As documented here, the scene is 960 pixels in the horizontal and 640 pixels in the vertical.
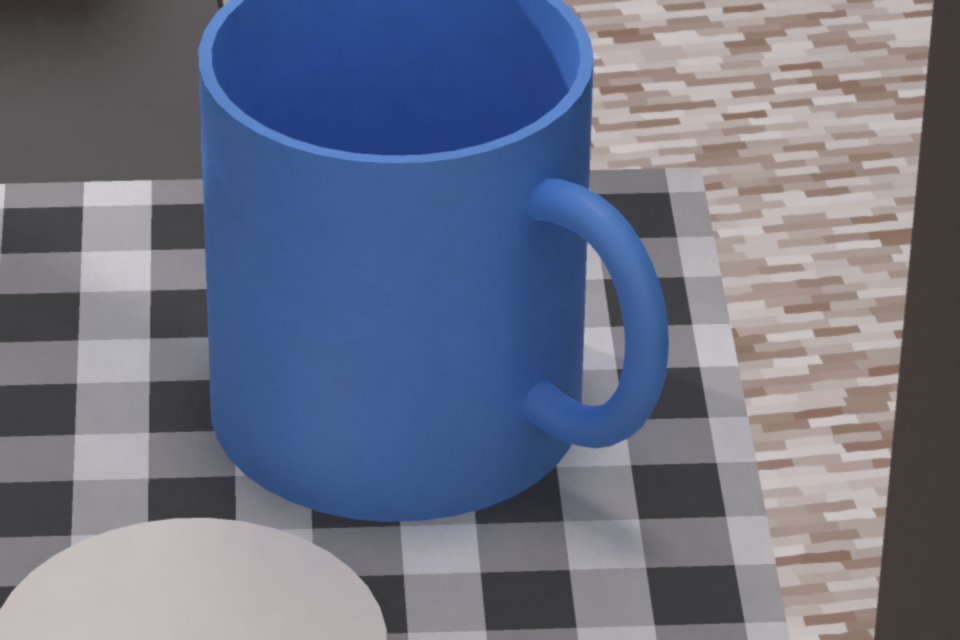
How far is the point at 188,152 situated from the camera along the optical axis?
1063 mm

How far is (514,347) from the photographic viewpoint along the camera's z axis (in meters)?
0.918

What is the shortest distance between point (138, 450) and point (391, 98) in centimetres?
10.6

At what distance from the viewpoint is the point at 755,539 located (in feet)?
3.060

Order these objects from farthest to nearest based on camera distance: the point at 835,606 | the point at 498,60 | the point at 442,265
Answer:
1. the point at 835,606
2. the point at 498,60
3. the point at 442,265

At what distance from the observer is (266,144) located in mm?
885

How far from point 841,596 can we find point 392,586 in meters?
1.240

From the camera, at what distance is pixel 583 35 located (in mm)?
920

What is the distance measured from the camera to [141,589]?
35.78 inches

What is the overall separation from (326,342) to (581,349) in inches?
2.92

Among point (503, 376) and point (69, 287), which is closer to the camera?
point (503, 376)

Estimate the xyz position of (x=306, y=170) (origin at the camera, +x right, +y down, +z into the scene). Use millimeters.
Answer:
(-39, -33, 883)

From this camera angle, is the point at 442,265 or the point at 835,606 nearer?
the point at 442,265

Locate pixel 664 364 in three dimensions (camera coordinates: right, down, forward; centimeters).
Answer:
(4.2, 1.0, 89.8)

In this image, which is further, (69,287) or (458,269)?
(69,287)

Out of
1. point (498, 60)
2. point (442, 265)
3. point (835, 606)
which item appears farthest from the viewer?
point (835, 606)

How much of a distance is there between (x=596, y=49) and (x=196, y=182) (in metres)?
1.542

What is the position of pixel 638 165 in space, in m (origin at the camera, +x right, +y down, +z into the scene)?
(0.099, -0.096, 2.470)

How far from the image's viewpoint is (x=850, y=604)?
6.989 feet

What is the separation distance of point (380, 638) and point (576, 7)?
175.0cm

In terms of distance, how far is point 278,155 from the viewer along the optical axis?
0.885 metres

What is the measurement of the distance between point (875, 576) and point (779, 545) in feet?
0.186

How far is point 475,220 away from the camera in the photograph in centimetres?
89.0
